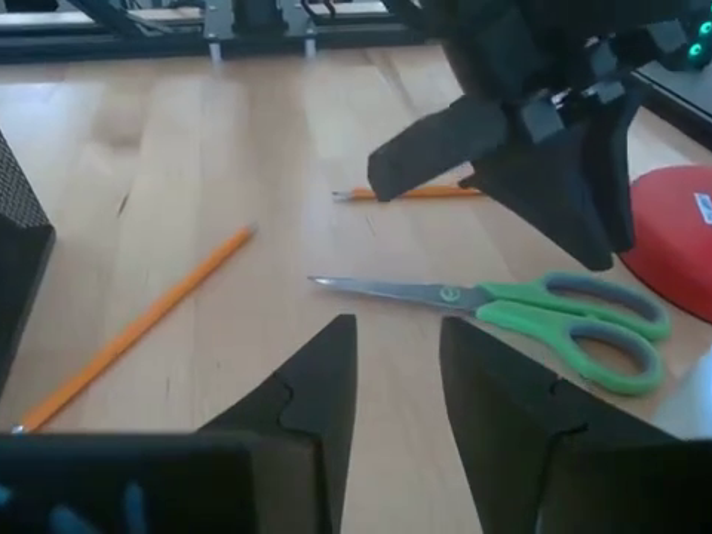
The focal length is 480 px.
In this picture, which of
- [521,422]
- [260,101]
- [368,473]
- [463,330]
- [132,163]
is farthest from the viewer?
[260,101]

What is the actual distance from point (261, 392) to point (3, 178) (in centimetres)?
26.2

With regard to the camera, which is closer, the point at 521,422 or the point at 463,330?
the point at 521,422

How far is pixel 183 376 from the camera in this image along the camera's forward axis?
0.222 metres

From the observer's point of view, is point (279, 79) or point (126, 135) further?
point (279, 79)

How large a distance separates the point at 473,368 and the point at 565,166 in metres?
0.166

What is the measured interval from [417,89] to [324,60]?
128mm

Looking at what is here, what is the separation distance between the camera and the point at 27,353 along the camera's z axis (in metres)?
0.233

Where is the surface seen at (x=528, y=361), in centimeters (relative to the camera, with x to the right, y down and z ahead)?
(2.9, 1.6, 8.2)

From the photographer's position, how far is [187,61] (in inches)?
21.16

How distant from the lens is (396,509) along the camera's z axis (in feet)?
0.595

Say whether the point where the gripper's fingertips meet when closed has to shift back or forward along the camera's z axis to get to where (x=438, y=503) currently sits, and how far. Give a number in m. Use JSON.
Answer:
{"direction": "forward", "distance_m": 0.074}

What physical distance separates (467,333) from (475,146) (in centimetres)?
10.4

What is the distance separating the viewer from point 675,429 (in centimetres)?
16.0

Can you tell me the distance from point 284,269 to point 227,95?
0.269 metres

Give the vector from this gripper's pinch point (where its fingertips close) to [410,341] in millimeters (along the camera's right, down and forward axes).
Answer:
(18, 18, 133)

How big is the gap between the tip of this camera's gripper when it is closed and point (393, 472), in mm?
103

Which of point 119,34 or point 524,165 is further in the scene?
point 119,34

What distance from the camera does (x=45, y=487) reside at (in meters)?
0.035

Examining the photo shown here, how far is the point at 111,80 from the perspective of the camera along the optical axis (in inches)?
19.38

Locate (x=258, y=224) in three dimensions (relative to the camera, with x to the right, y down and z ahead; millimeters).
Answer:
(-64, -28, 321)

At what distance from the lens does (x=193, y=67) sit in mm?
528

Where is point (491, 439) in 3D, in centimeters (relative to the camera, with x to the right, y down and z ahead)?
(2.2, 2.8, 7.7)

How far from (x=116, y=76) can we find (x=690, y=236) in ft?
1.741

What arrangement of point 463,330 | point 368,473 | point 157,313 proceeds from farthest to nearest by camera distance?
point 157,313 → point 368,473 → point 463,330

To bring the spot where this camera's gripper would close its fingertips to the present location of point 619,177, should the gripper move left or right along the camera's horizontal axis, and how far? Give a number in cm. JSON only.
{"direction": "right", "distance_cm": 11.7}

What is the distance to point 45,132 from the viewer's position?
1.338 ft
